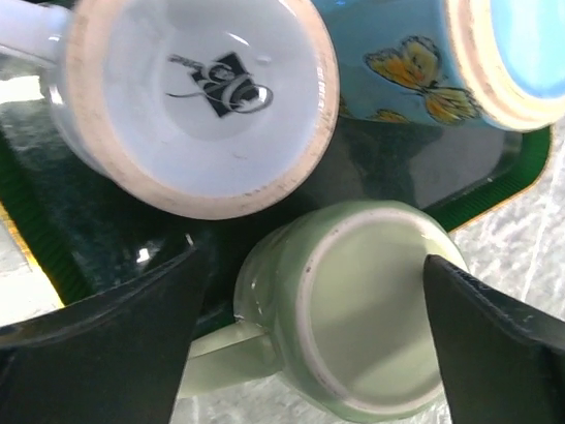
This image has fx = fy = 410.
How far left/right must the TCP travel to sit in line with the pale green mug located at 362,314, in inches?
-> 0.7 inches to the right
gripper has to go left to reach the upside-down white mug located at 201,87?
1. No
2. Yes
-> 2
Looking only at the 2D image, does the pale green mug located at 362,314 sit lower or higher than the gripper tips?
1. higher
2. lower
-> 2
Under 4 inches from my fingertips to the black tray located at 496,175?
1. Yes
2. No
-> 2
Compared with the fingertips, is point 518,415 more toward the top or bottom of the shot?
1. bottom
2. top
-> 1
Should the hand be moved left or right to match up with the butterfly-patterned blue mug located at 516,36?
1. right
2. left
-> 1
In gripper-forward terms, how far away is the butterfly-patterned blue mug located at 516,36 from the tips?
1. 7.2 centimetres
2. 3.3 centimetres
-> 2
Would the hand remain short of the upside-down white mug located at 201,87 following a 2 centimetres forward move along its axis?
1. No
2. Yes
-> 1
